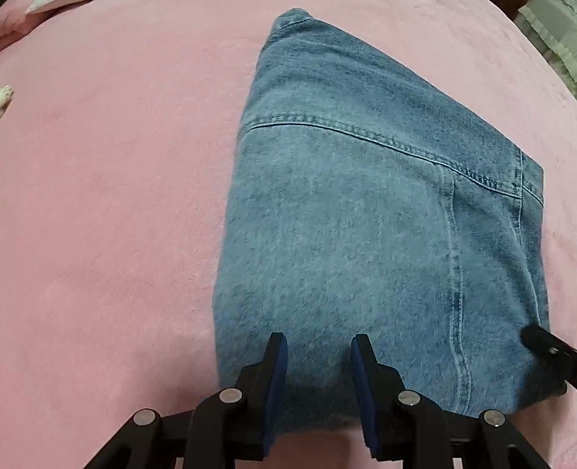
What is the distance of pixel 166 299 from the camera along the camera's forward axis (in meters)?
0.158

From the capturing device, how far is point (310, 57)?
8.07 inches

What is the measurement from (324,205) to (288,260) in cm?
3.6

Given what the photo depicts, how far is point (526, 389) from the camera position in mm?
129

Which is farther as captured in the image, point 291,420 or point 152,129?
point 152,129

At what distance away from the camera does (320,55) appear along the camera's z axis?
20.7cm

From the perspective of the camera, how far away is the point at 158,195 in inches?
7.31

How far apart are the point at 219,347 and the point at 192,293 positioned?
4.2cm

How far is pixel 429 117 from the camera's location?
205mm

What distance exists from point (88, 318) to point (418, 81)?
0.314 meters

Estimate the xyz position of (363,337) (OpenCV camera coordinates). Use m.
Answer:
(0.030, 0.041, 0.108)

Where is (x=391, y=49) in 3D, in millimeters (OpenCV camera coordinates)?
(124, -243, 297)

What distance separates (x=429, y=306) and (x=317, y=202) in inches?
3.32

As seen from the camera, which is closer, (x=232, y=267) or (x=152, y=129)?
(x=232, y=267)

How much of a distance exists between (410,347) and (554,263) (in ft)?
0.687

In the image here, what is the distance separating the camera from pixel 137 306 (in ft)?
0.506

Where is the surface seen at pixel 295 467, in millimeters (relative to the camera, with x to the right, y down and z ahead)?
(1, 131, 124)

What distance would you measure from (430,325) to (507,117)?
32.2 cm

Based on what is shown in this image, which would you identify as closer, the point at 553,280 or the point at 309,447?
the point at 309,447

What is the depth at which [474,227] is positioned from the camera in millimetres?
175

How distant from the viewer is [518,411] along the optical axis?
0.125 m
